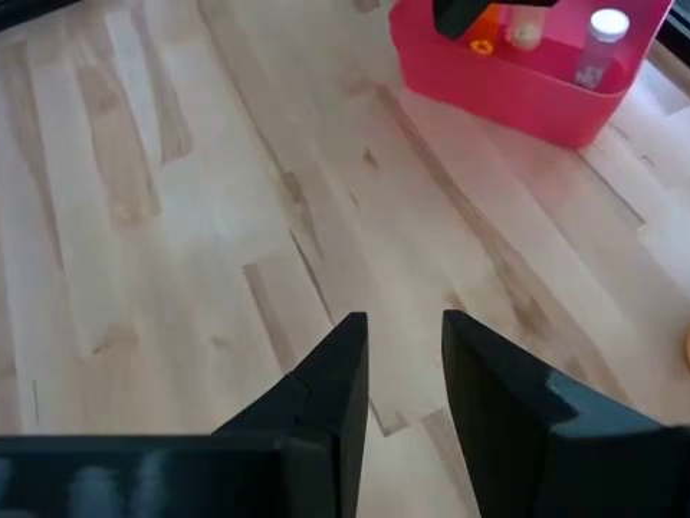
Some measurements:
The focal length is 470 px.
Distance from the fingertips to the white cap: 336 millimetres.
